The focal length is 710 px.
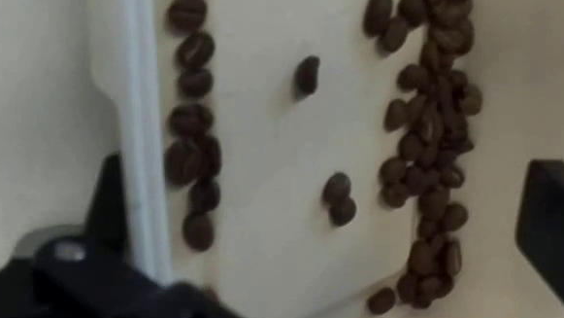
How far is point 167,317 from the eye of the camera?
0.092 metres

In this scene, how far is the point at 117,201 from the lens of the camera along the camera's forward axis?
0.432ft

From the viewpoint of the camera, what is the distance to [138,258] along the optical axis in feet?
0.438

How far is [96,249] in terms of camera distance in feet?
0.377

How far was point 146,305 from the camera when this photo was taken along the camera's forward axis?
0.308ft

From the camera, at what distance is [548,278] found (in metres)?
0.157
